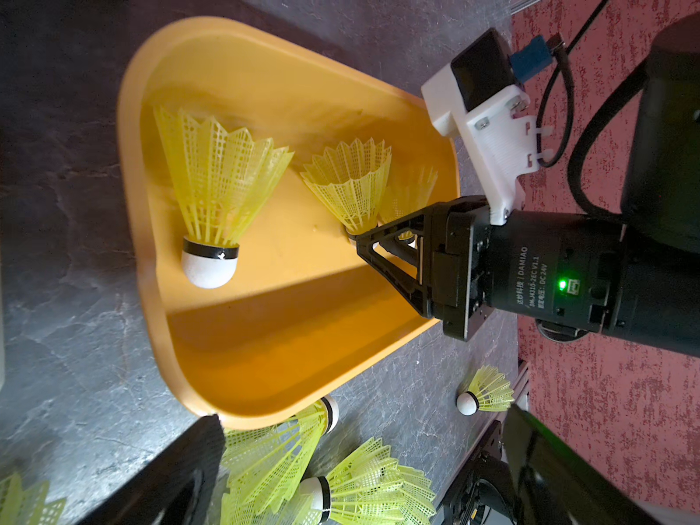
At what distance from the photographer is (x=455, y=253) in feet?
0.49

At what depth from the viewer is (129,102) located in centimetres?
9.7

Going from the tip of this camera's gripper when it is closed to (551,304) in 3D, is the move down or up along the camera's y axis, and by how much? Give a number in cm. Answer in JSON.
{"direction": "up", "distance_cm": 3.0}

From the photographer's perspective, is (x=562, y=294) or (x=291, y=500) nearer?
(x=562, y=294)

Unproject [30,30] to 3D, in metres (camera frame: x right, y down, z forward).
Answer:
(-0.132, -0.091, 0.128)

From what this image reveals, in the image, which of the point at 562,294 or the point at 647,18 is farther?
the point at 647,18

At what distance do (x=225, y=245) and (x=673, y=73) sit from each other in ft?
0.61

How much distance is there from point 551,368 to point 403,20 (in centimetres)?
70.1

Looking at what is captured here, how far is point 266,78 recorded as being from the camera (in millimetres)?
152

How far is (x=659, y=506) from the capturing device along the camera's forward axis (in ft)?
1.79

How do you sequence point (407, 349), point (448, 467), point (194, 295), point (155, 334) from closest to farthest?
point (155, 334) < point (194, 295) < point (407, 349) < point (448, 467)

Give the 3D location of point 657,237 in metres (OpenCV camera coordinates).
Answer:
(0.117, -0.009, 0.106)

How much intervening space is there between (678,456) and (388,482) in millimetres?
660

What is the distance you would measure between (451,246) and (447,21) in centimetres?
37.1

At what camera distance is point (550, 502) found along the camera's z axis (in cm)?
7.6

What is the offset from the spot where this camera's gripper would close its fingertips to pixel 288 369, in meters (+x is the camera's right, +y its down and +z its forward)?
(-0.041, 0.009, 0.081)

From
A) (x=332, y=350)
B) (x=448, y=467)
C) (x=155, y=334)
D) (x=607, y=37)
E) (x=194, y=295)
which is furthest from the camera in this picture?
(x=607, y=37)

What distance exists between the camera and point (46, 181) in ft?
0.44

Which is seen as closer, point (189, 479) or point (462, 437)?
point (189, 479)

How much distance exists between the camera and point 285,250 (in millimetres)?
212

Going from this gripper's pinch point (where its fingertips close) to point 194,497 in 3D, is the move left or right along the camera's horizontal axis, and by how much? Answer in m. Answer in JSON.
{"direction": "left", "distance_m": 0.048}

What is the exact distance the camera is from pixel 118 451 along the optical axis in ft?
0.50

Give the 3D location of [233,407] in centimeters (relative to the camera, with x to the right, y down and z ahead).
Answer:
(-5.0, 5.9, 13.1)

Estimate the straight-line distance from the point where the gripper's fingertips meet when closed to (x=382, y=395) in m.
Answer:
0.22

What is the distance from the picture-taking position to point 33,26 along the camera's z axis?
0.423ft

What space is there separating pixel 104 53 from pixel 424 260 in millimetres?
186

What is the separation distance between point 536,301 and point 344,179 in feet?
0.47
